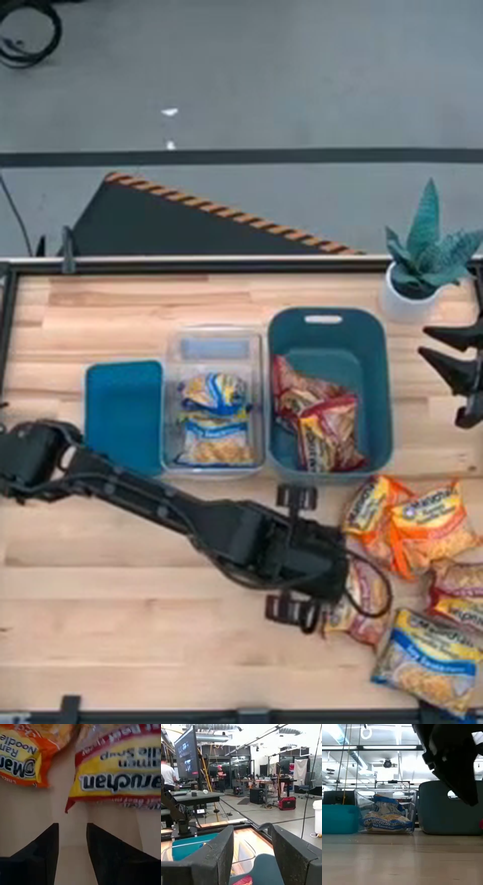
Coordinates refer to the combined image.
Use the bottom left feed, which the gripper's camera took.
- Kindly provide the distance between the red-print packet at (141,766) and the spot at (77,749).
a. 6.2 cm
b. 4.4 cm
- a
- camera to the spot at (142,815) distance pls
a. 15.9 cm
b. 8.2 cm
- a
- Depth of the red-print packet at (141,766) from the viewer?
a. 11.9 cm
b. 4.4 cm
c. 2.7 cm
d. 7.2 cm
- a
- From the camera's point of view, is the spot at (93,827) or the spot at (153,816) farther away?
a. the spot at (153,816)
b. the spot at (93,827)
- a
- Tell me the distance from the viewpoint to the spot at (16,774).
a. 24.0 cm
b. 5.2 cm
c. 8.7 cm
d. 14.5 cm
- d
- What's the camera depth reading for the spot at (128,822)?
a. 11.3 cm
b. 22.5 cm
c. 15.9 cm
d. 31.9 cm
- c
